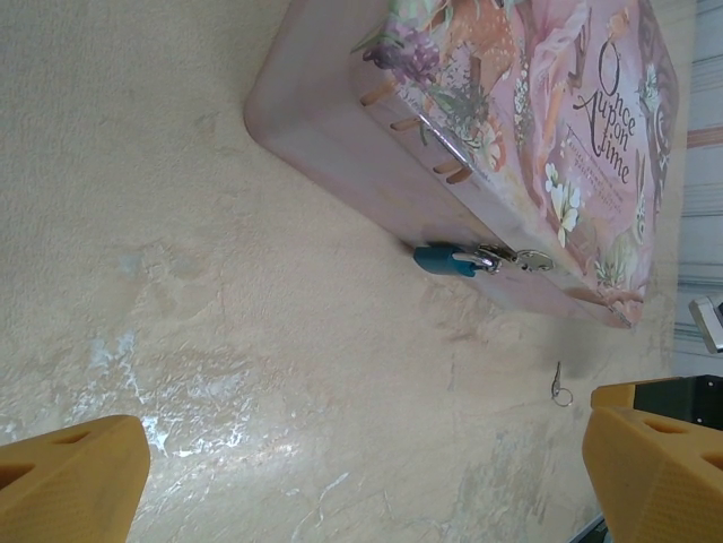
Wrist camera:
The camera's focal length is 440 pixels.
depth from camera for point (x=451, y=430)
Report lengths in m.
~0.289 metres
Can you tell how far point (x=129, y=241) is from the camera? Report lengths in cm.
~15.7 centimetres
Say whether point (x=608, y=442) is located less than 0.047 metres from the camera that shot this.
no
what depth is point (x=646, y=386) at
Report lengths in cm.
~30.9 centimetres
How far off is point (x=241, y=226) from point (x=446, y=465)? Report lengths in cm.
~20.9 centimetres
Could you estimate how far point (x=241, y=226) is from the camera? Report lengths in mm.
~186 millimetres
